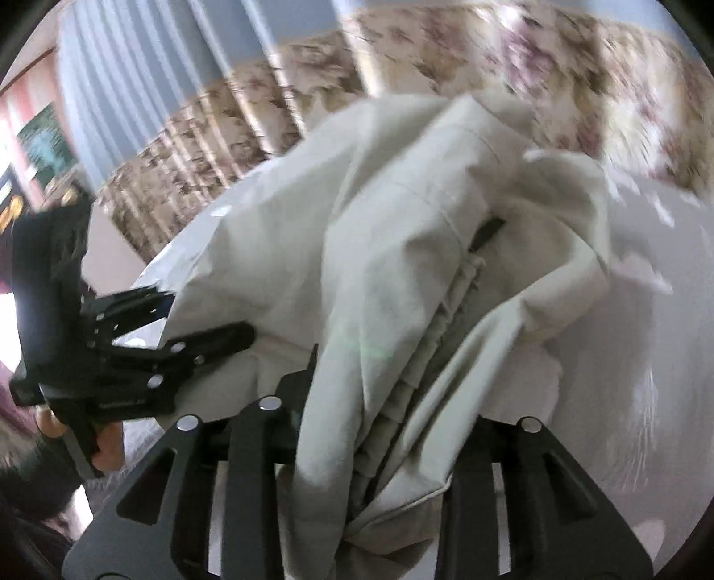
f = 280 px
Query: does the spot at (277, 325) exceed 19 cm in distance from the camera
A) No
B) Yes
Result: A
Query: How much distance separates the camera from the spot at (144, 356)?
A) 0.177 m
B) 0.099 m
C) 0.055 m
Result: B
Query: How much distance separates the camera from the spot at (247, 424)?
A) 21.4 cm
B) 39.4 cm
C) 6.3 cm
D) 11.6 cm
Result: C
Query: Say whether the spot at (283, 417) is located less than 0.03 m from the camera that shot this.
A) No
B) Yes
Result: A
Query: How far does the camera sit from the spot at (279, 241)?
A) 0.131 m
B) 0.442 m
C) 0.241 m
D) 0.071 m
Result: A
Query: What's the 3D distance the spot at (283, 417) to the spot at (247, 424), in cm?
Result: 1.1 cm
